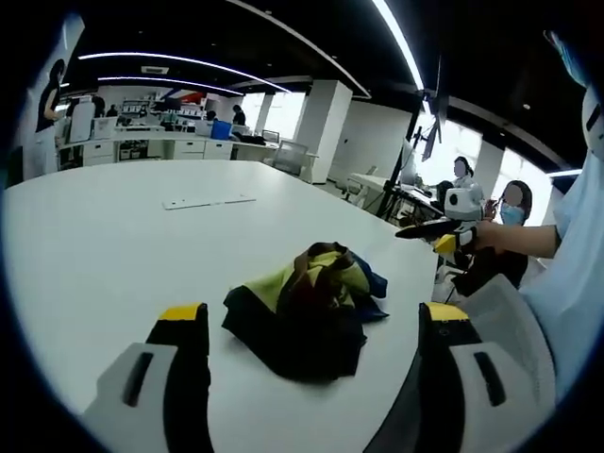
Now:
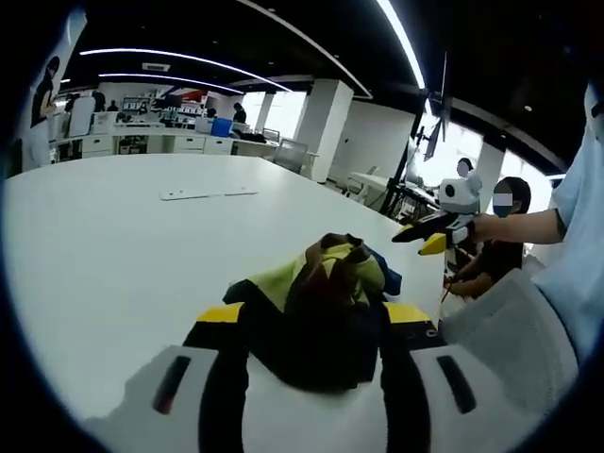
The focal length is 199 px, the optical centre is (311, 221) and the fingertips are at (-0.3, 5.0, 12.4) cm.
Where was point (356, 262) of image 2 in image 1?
[341, 269]
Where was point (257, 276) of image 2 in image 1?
[252, 283]
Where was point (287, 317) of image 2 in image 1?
[278, 318]
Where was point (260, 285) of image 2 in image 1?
[254, 290]
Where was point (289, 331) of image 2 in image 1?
[281, 330]
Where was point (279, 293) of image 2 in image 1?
[271, 297]
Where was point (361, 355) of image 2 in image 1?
[344, 352]
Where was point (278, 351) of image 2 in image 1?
[271, 347]
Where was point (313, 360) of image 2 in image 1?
[301, 356]
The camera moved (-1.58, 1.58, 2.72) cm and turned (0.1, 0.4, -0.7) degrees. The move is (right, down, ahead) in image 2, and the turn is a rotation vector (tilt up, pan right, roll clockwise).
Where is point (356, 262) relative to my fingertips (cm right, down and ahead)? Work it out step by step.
In image 1: (341, 269)
Lens distortion: small
Without the rotation = (341, 269) rotated by (-0.1, -0.4, 0.7) degrees = (339, 270)
Parallax in x = 339 - 356 = -17 px
Pixels from centre = 339 - 311 = 28 px
Depth = (focal length * move right - pixels from centre * move ahead) / parallax = (199 * (-1.58) - 28 * 2.72) / (-17) = (-314.42 - 76.16) / (-17) = -390.58 / (-17) = 23.0 cm
Right of the camera: about 5.3 cm
Down from the camera: about 5.0 cm
Offset = (right, down, depth) - fingertips = (5.3, 5.0, 23.0) - (-0.3, 5.0, 12.4) = (5.6, 0.0, 10.6) cm
Is that point where the fingertips would close? no
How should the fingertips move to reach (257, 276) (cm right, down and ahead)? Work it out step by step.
In image 1: (252, 283)
Lens distortion: small
Without the rotation = (252, 283) rotated by (-0.1, -0.4, 0.7) degrees = (250, 283)
Parallax in x = 250 - 257 = -7 px, too small to triangulate
Depth by eye: about 18.4 cm
Right of the camera: about -5.3 cm
Down from the camera: about 5.5 cm
Offset = (right, down, depth) - fingertips = (-5.3, 5.5, 18.4) - (-0.3, 5.0, 12.4) = (-5.0, 0.5, 6.0) cm
Is that point where the fingertips would close? no
